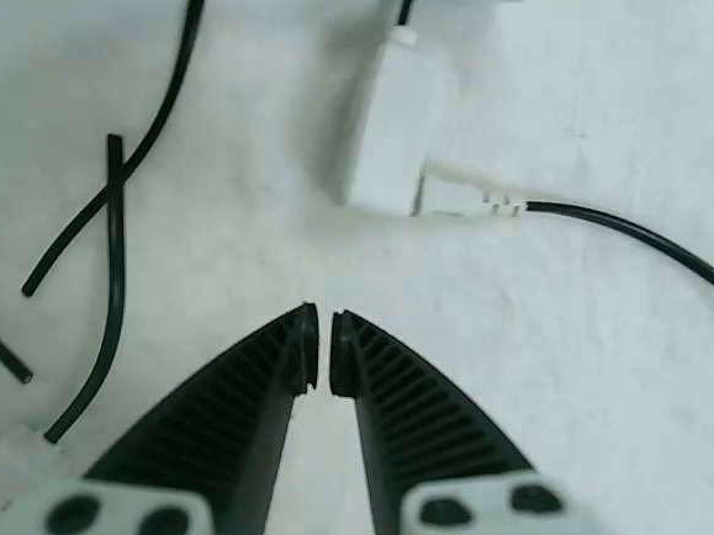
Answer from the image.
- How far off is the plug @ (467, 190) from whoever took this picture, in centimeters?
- 17.2 cm
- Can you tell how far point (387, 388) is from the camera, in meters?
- 0.108 m
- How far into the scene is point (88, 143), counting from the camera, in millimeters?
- 189 mm
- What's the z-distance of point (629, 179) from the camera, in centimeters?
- 18.7 cm
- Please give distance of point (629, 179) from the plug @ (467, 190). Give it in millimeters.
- 58 mm
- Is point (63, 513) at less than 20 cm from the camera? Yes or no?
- yes
